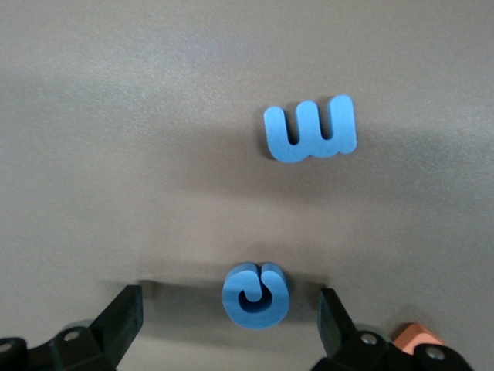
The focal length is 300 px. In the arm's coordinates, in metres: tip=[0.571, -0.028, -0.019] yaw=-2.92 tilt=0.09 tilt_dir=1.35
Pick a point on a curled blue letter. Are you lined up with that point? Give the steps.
Curled blue letter: pixel (256, 295)
Going straight down, the gripper lands at: (230, 302)
Error right in the image: about 0.015 m
Error up in the image: about 0.015 m
Image right, in the arm's axes = (cos(yaw), sin(yaw)) = (cos(-2.92), sin(-2.92)) = (-0.976, -0.220)
Image up, in the arm's axes = (-sin(yaw), cos(yaw)) = (0.220, -0.976)
Move = error right * image right + error up * image up = 0.015 * (-0.976, -0.220) + 0.015 * (0.220, -0.976) = (-0.011, -0.018) m
New position = tip + move = (0.571, -0.028) + (-0.011, -0.018) = (0.560, -0.046) m
Length of the move = sqrt((-0.011)^2 + (-0.018)^2) = 0.021 m
Lined up (within 0.02 m)? 0.021 >= 0.02, so no
